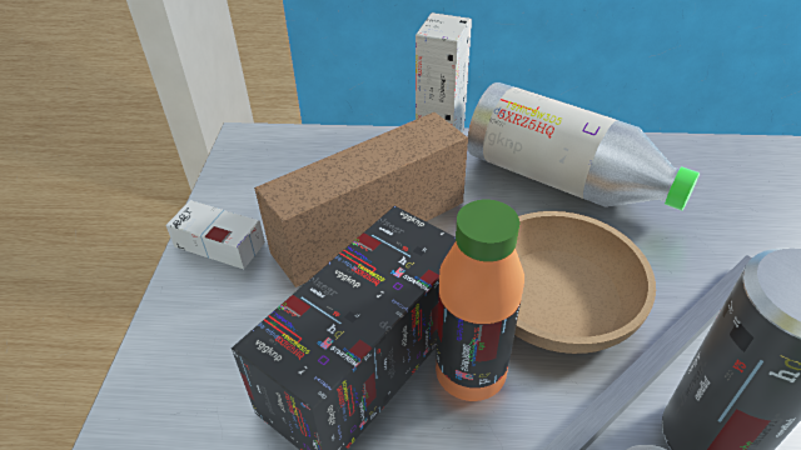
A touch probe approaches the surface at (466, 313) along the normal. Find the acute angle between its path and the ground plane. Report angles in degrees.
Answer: ~0 deg
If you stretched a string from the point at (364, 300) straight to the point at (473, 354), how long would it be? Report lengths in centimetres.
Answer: ~6.6 centimeters
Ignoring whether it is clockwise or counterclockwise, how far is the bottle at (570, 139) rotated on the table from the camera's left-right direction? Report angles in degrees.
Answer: ~34 deg
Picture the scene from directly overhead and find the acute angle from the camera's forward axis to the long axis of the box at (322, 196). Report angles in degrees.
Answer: ~56 deg
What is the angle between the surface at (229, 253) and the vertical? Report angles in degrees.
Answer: ~0 deg
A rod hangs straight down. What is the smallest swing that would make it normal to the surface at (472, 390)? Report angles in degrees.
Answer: ~89 deg
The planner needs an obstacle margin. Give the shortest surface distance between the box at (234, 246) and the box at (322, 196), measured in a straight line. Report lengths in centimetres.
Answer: ~0.9 centimeters
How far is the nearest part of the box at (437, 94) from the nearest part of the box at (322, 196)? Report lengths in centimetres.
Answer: ~2.8 centimeters
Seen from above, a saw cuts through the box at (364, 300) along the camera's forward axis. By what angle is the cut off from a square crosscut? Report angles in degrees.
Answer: ~52 deg
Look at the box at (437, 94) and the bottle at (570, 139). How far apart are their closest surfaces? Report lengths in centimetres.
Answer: ~1.7 centimeters
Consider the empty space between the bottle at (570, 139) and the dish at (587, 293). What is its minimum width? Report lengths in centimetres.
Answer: ~2.7 centimeters
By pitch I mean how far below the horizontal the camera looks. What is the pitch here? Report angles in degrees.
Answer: ~44 deg
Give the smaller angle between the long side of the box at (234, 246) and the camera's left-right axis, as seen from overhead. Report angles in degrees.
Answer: ~22 deg
